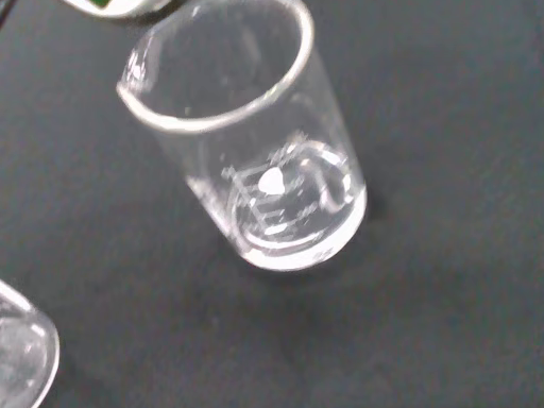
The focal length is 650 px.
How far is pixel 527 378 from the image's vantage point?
0.217 metres

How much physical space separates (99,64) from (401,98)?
0.651ft

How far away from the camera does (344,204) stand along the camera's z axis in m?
0.254

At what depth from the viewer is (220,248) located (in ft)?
0.947

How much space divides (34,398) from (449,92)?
224 millimetres

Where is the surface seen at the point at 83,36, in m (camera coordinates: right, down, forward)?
(-0.125, -0.111, 0.430)

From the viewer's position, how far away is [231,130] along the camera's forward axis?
0.200m

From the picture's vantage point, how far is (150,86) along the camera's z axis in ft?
0.764

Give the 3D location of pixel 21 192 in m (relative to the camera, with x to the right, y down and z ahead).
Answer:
(-0.137, -0.006, 0.355)

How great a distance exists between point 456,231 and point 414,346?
0.168 ft

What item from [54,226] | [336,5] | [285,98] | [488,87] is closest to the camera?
[285,98]

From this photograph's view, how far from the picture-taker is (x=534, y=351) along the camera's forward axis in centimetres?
22.1

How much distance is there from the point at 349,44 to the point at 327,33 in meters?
0.017

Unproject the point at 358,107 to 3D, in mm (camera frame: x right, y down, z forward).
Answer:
(42, -47, 313)

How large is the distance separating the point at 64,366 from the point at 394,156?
16.9 cm

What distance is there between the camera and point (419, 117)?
29.8 centimetres

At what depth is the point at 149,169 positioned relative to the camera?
1.096ft

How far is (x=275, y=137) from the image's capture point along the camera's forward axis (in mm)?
209

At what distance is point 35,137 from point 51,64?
0.221 feet

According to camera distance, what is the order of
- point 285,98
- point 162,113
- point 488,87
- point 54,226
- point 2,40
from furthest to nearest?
1. point 2,40
2. point 54,226
3. point 488,87
4. point 162,113
5. point 285,98

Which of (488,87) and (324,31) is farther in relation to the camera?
(324,31)

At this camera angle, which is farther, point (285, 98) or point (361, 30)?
point (361, 30)

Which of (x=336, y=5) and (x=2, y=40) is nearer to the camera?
(x=336, y=5)
